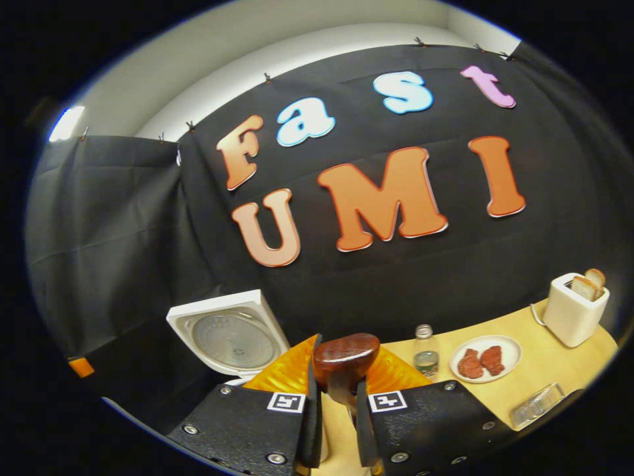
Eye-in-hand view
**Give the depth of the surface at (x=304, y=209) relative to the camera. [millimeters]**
750 millimeters.

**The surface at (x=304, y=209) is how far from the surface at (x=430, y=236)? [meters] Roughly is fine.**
0.44 meters.

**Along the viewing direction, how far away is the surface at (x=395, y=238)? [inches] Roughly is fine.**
26 inches.

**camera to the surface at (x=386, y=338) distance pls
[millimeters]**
719 millimeters.

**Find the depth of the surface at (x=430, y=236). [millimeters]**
603 millimeters.

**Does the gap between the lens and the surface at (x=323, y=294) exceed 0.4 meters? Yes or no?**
Yes.

